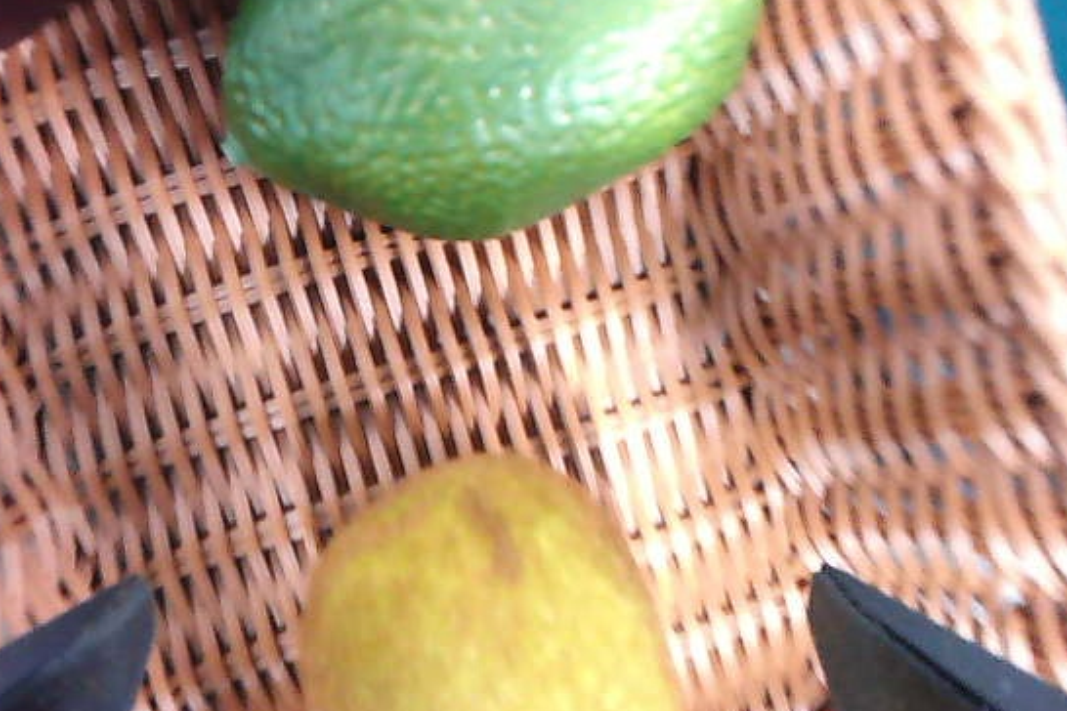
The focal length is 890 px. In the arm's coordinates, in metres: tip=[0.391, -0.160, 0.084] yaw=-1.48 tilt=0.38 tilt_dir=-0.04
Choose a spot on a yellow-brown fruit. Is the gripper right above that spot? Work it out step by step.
Yellow-brown fruit: at (491, 663)
Spot straight below the gripper: (491, 589)
Error right in the image: about 0.000 m
Error up in the image: about -0.010 m
Image right, in the arm's axes = (cos(yaw), sin(yaw)) = (cos(-1.48), sin(-1.48)) = (0.091, -0.996)
Image up, in the arm's axes = (-sin(yaw), cos(yaw)) = (0.996, 0.091)
Move = error right * image right + error up * image up = 0.000 * (0.091, -0.996) + (-0.010) * (0.996, 0.091) = (-0.010, -0.001) m
Goal = tip + move = (0.391, -0.160) + (-0.010, -0.001) = (0.381, -0.161) m
Distance to move = sqrt((-0.010)^2 + (-0.001)^2) = 0.010 m
Lined up (within 0.02 m)? 0.010 < 0.02, so yes
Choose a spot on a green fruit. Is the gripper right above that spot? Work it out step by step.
Green fruit: at (491, 71)
Spot straight below the gripper: (491, 589)
Error right in the image: about 0.001 m
Error up in the image: about 0.073 m
Image right, in the arm's axes = (cos(yaw), sin(yaw)) = (cos(-1.48), sin(-1.48)) = (0.091, -0.996)
Image up, in the arm's axes = (-sin(yaw), cos(yaw)) = (0.996, 0.091)
Move = error right * image right + error up * image up = 0.001 * (0.091, -0.996) + 0.073 * (0.996, 0.091) = (0.073, 0.006) m
Goal = tip + move = (0.391, -0.160) + (0.073, 0.006) = (0.464, -0.154) m
Distance to move = sqrt(0.073^2 + 0.006^2) = 0.073 m
Lined up (within 0.02 m)? 0.073 >= 0.02, so no
